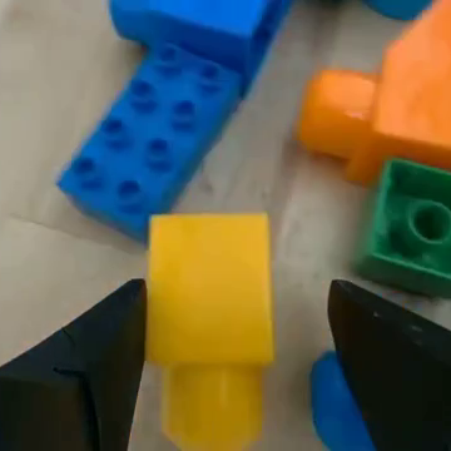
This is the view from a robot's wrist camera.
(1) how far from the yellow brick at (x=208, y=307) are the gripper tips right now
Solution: That's about 0.013 m.
